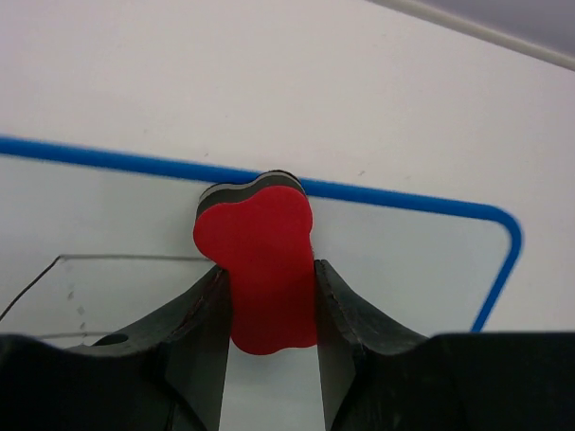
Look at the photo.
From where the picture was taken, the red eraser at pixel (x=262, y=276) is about 5.1 in away.
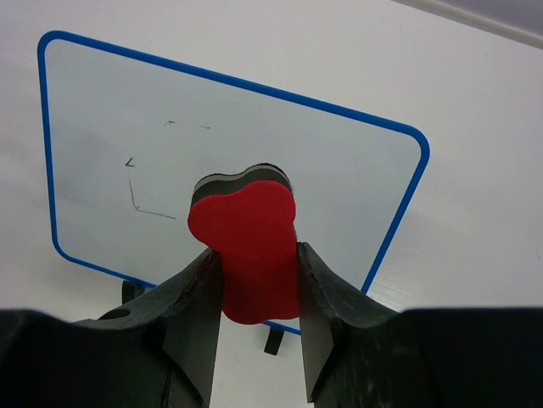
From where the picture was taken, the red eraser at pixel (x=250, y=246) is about 5.0 in away.
